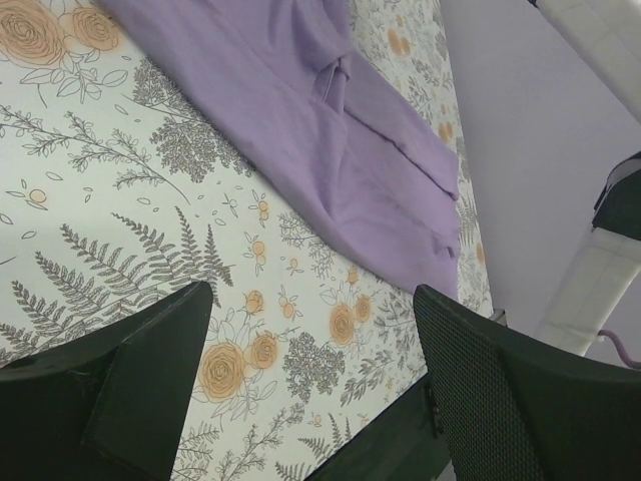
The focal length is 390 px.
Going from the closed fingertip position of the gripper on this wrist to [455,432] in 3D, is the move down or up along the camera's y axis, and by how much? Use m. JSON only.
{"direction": "down", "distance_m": 0.032}

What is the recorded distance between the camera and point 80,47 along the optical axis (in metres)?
0.233

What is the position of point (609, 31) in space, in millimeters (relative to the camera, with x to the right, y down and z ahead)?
(261, -187, 342)

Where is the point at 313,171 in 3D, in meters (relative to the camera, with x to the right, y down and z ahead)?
(0.001, -0.070, 0.379)

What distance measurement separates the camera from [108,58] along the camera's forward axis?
24.6 centimetres

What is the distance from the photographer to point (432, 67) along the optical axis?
0.685 meters

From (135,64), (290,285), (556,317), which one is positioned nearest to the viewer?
(135,64)

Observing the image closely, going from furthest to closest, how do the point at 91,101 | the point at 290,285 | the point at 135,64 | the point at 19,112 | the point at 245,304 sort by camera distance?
the point at 290,285 → the point at 245,304 → the point at 135,64 → the point at 91,101 → the point at 19,112

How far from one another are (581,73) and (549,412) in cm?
80.9

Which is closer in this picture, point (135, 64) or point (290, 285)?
point (135, 64)

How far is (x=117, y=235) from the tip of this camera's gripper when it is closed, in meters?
0.147

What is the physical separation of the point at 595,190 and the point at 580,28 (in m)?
0.426

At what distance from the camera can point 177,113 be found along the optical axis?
27.9 cm

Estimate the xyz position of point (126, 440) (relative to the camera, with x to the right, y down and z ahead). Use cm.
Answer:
(-4.1, 4.3, 8.5)

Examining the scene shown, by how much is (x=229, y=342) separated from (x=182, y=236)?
84 millimetres

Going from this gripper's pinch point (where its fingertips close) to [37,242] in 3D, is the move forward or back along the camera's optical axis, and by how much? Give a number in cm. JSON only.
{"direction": "forward", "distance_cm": 5.4}

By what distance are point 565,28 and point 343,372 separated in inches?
14.99

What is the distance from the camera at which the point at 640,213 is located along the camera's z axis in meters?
0.361

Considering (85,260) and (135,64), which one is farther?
(135,64)

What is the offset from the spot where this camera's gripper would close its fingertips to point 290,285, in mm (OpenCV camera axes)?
(-18, 18, 195)

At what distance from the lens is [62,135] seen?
21.9 cm

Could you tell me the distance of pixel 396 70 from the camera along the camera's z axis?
0.568 m

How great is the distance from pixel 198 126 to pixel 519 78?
26.66 inches

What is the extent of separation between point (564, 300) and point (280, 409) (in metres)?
0.339

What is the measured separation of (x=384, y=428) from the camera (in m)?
0.425

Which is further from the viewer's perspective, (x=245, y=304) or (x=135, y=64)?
(x=245, y=304)

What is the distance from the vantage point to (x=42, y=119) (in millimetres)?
213
